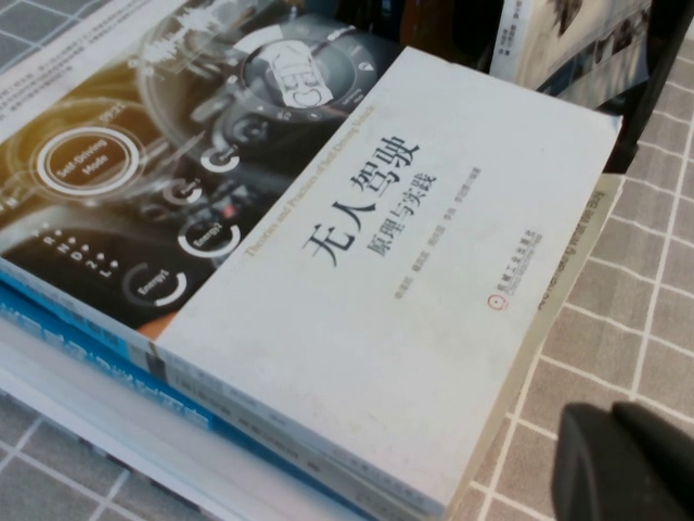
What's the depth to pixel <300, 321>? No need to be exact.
About 22 centimetres.

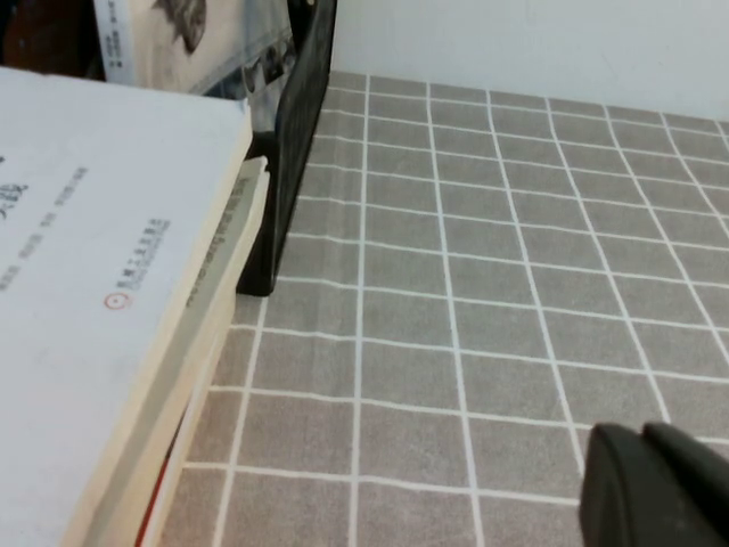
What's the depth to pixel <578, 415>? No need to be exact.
About 32 centimetres.

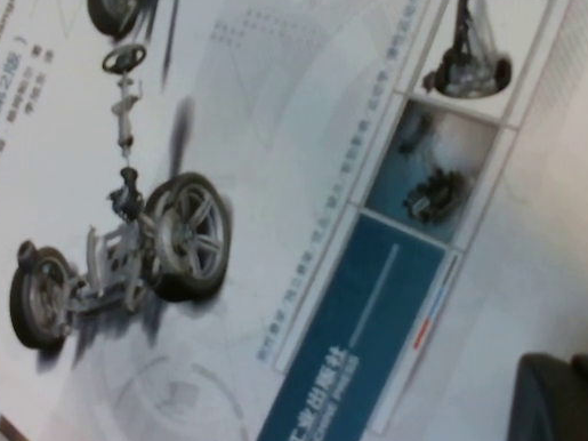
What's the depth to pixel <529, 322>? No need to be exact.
About 15 centimetres.

